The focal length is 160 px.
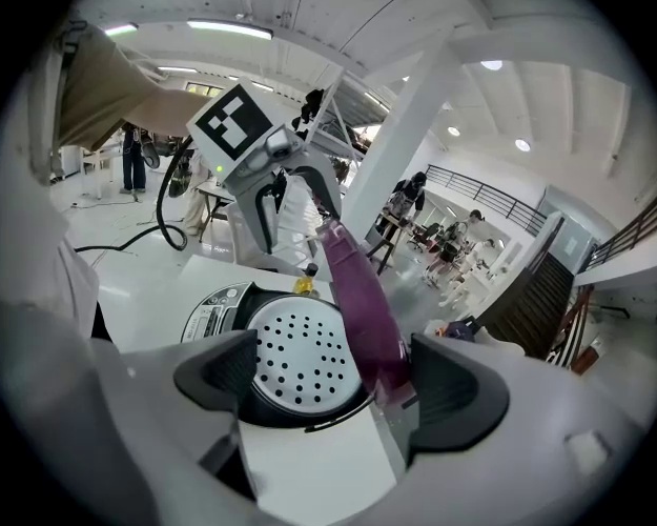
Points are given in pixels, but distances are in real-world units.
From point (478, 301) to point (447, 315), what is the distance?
58.5 cm

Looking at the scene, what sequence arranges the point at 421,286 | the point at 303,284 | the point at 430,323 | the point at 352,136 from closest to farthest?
the point at 303,284 < the point at 430,323 < the point at 352,136 < the point at 421,286

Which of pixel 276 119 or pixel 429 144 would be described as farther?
pixel 429 144

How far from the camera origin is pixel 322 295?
0.682 meters

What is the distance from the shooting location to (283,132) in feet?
0.406

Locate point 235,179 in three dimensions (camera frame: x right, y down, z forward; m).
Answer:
(-0.103, -0.092, 0.149)

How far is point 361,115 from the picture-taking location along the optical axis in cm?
117.4

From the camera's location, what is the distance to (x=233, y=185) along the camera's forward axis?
0.152 metres

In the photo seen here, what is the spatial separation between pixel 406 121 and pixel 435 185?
20.652 ft

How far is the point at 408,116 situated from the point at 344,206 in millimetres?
798

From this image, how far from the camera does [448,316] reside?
2.227m

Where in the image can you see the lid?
(360, 297)

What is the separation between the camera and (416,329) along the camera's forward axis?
1.749 metres

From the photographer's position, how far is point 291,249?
4.775 ft

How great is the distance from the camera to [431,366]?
0.056 meters

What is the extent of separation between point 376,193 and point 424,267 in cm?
332.0

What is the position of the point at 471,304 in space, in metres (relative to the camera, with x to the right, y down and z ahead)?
(2.400, 0.728, 2.068)

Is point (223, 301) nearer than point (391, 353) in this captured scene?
No
